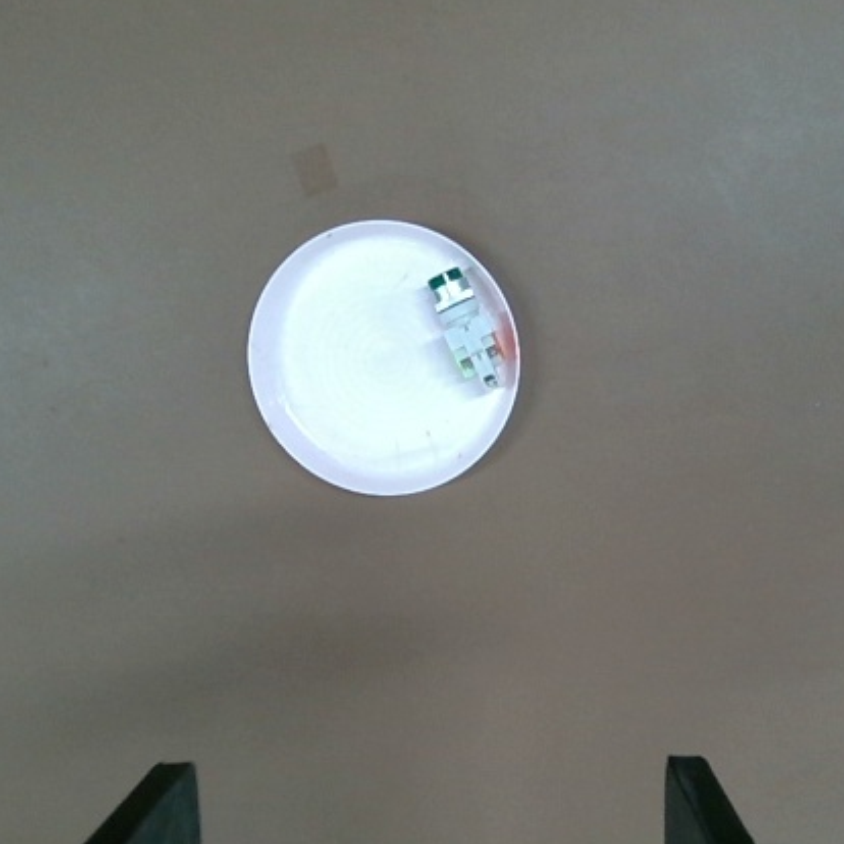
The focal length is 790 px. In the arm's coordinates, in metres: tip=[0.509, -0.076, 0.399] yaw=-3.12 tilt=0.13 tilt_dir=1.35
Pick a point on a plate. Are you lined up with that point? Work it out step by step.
Plate: at (361, 388)
Where the gripper would land: (489, 446)
Offset right in the image ≈ -0.089 m
Offset up in the image ≈ 0.041 m
Image right, in the arm's axes = (cos(yaw), sin(yaw)) = (cos(-3.12), sin(-3.12)) = (-1.000, -0.022)
Image up, in the arm's axes = (-sin(yaw), cos(yaw)) = (0.022, -1.000)
Move = offset right × image right + offset up × image up = -0.089 × (-1.000, -0.022) + 0.041 × (0.022, -1.000) = (0.090, -0.039) m
New position = tip + move = (0.509, -0.076) + (0.090, -0.039) = (0.599, -0.115) m
Length of the move = √(0.090² + (-0.039)²) = 0.098 m
Lined up (within 0.02 m)? 0.098 ≥ 0.02, so no
